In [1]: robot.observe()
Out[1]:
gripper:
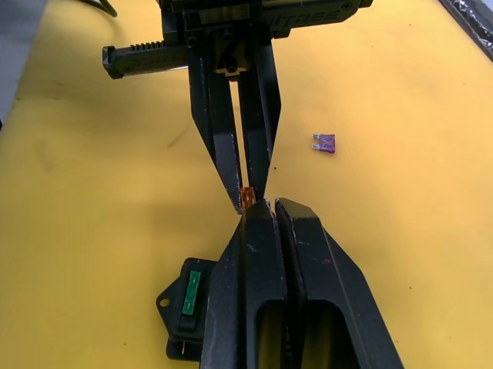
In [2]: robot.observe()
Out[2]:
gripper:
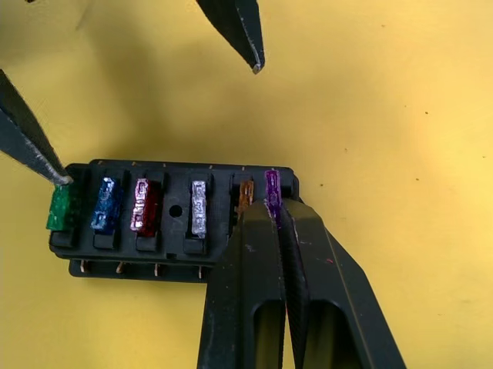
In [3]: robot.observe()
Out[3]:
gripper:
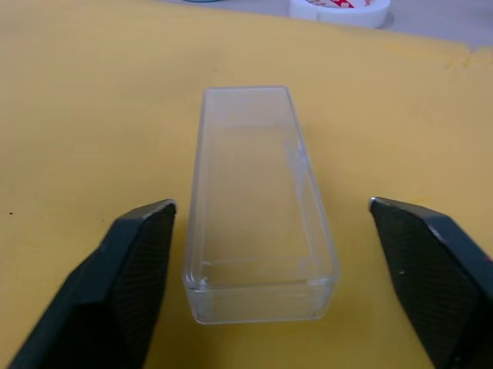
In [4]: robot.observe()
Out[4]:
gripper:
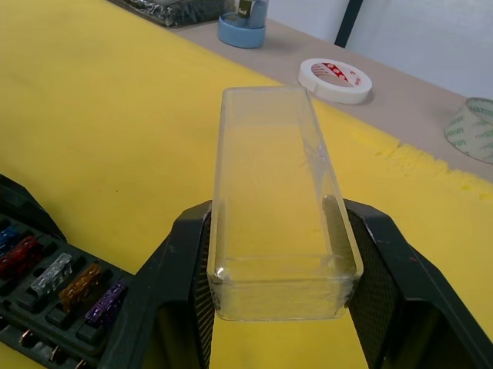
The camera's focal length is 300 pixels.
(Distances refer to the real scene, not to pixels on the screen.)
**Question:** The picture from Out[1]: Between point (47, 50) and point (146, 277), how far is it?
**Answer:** 221 mm.

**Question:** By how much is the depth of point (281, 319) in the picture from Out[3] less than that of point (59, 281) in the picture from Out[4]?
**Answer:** 57 mm.

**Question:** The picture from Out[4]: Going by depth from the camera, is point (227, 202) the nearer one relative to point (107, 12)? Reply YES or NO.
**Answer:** YES.

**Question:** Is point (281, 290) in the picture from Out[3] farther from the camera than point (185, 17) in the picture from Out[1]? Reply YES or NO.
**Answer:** NO.

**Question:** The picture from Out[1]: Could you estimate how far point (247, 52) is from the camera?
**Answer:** 124 mm.

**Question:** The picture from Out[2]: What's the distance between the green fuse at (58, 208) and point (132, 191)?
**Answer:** 25 mm.

